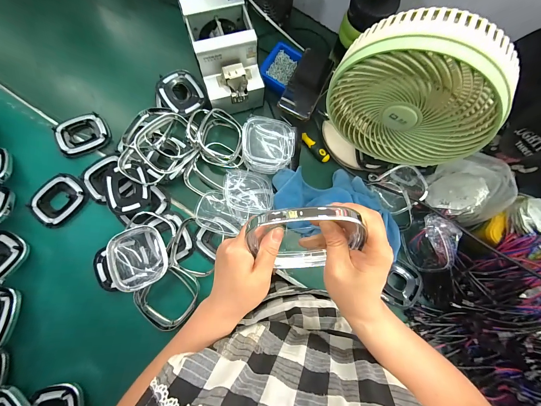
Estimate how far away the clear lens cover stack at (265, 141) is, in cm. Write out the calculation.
Edges: (268, 117), (268, 174)
Physical span ≈ 12.2 cm
Span in the image = 174 - 117 = 57 px
Focal length ≈ 240 px
Depth = focal length · physical span / span in the image = 240 · 12.2 / 57 = 51.4 cm
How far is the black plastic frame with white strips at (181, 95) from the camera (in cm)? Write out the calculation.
Edges: (155, 95), (207, 96)
Physical span ≈ 12.2 cm
Span in the image = √((207 - 155)² + (96 - 95)²) = 52 px
Depth = focal length · physical span / span in the image = 240 · 12.2 / 52 = 56.3 cm
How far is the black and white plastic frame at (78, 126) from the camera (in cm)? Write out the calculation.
Edges: (56, 143), (108, 127)
Physical span ≈ 12.2 cm
Span in the image = √((108 - 56)² + (143 - 127)²) = 54 px
Depth = focal length · physical span / span in the image = 240 · 12.2 / 54 = 54.2 cm
